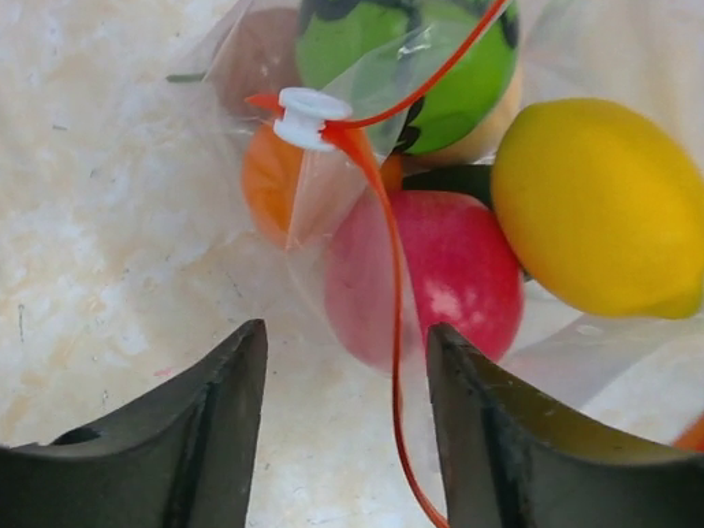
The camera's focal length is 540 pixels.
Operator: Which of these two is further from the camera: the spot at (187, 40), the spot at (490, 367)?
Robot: The spot at (187, 40)
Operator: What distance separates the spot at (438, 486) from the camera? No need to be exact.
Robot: Approximately 29cm
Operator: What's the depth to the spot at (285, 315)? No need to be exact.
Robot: Approximately 29cm
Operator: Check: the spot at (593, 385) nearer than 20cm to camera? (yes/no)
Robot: No
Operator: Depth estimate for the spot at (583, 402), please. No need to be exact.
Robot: Approximately 30cm
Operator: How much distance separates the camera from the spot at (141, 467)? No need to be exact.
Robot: Approximately 6cm
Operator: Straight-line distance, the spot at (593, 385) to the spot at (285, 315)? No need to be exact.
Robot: Approximately 19cm
